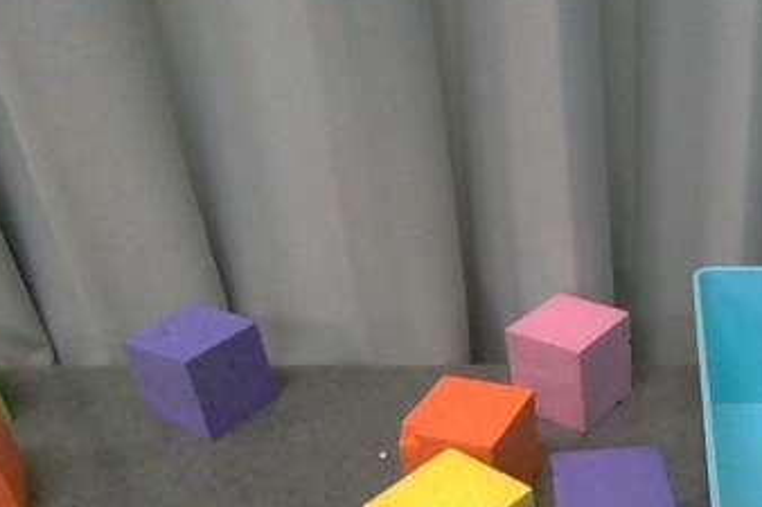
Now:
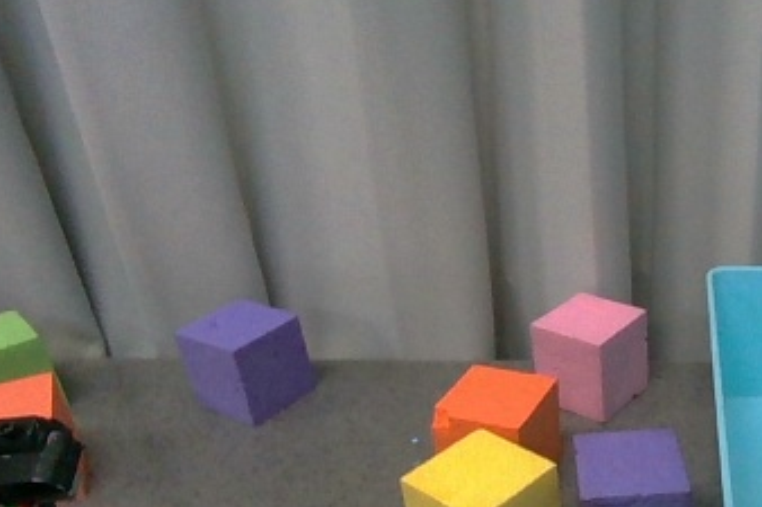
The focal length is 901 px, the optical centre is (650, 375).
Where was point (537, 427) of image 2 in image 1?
[512, 443]
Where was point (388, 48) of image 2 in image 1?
[347, 34]
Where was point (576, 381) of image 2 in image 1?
[554, 390]
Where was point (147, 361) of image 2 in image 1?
[97, 369]
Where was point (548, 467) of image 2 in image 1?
[524, 492]
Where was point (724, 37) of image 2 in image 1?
[709, 20]
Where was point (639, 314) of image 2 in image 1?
[621, 317]
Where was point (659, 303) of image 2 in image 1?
[644, 301]
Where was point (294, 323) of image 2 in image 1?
[252, 330]
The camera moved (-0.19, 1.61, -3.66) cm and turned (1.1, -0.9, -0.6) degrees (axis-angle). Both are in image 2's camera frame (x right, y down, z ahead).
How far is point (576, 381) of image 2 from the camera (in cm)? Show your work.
In image 1: (554, 390)
Lens distortion: small
Without the rotation = (554, 390) rotated by (-1.1, 0.9, 0.6) degrees = (568, 406)
Parallax in y = 406 - 381 = 25 px
Pixels from centre = 406 - 375 = 31 px
Depth = (focal length * move down - pixels from centre * move ahead) / parallax = (901 * 1.61 - 31 * (-3.66)) / 25 = (1450.61 - (-113.46)) / 25 = 1564.07 / 25 = 62.6 cm
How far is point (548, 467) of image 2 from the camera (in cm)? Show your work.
In image 1: (524, 492)
Lens distortion: small
Without the rotation = (524, 492) rotated by (-1.1, 0.9, 0.6) degrees = (537, 508)
Parallax in y = 508 - 467 = 41 px
Pixels from centre = 508 - 375 = 133 px
Depth = (focal length * move down - pixels from centre * move ahead) / parallax = (901 * 1.61 - 133 * (-3.66)) / 41 = (1450.61 - (-486.78)) / 41 = 1937.39 / 41 = 47.3 cm
